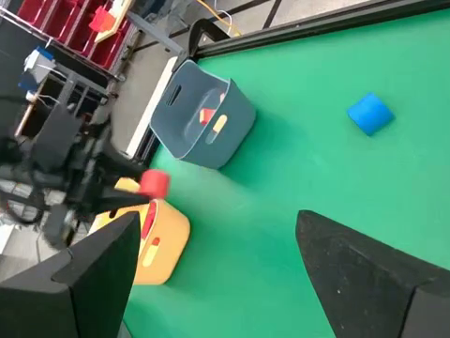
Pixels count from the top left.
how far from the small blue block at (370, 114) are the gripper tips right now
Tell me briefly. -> 10.7 inches.
